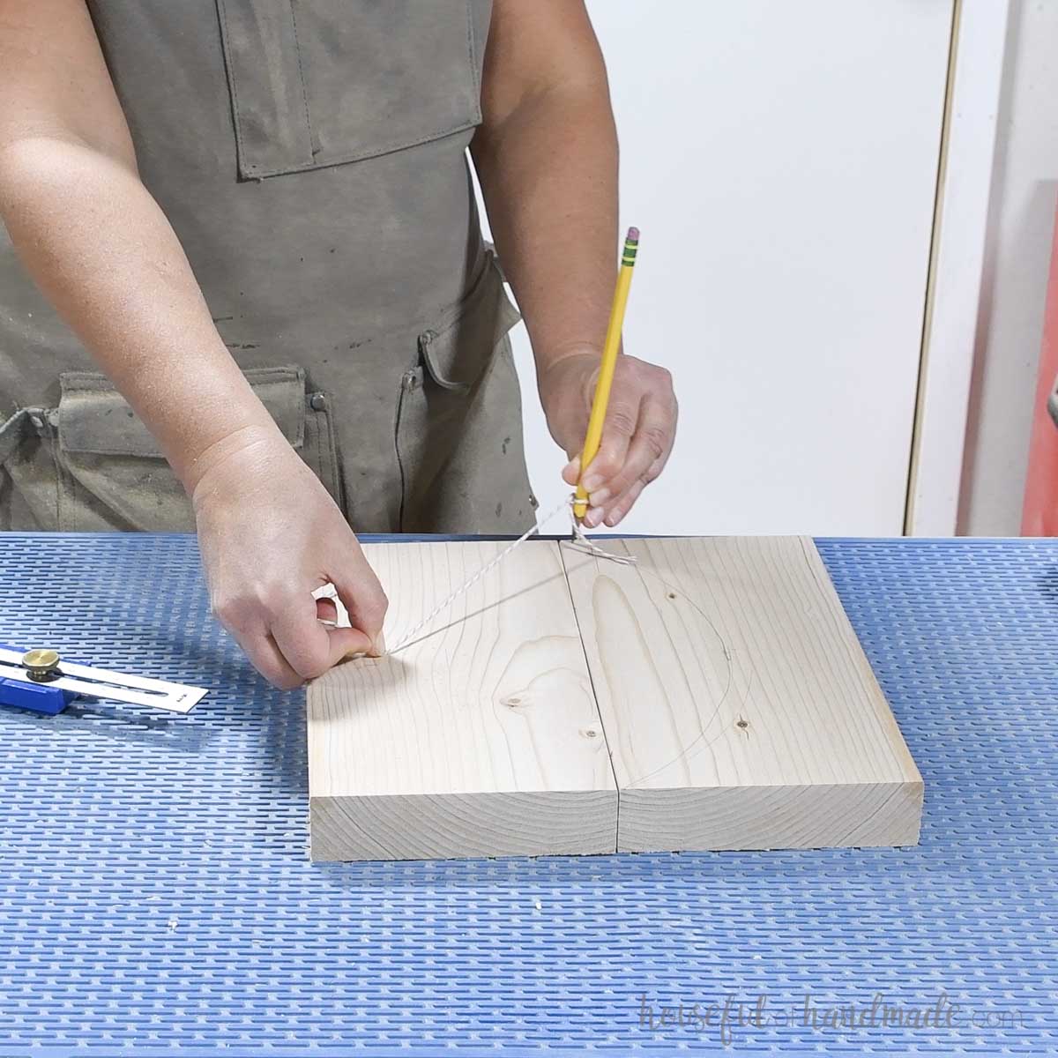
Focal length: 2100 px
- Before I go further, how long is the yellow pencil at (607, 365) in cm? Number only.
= 17.0
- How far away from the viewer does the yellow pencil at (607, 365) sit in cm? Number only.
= 119.9
